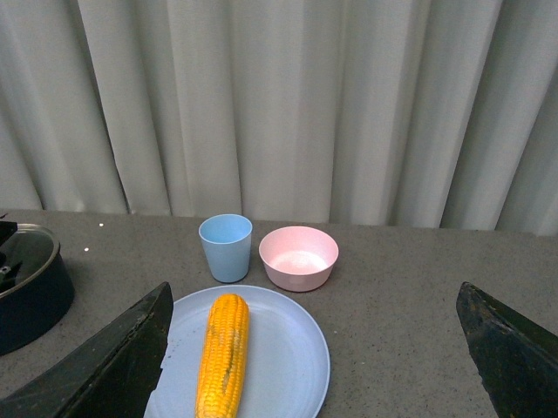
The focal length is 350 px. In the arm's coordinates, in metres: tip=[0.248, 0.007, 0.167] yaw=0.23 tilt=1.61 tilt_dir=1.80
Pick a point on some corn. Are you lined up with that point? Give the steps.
Corn: at (225, 346)
Spot straight below the gripper: below the picture
Error right in the picture ≈ -0.069 m
Error up in the picture ≈ 0.179 m
Picture right, in the arm's axes = (cos(yaw), sin(yaw)) = (cos(0.23), sin(0.23)) = (0.974, 0.228)
Picture up, in the arm's axes = (-sin(yaw), cos(yaw)) = (-0.228, 0.974)
Move = error right * picture right + error up * picture up = -0.069 * (0.974, 0.228) + 0.179 * (-0.228, 0.974) = (-0.108, 0.159) m
Goal = tip + move = (0.248, 0.007) + (-0.108, 0.159) = (0.140, 0.166) m
Length of the move = sqrt((-0.108)^2 + 0.159^2) = 0.192 m
Lined up (within 0.02 m)? 0.192 >= 0.02, so no
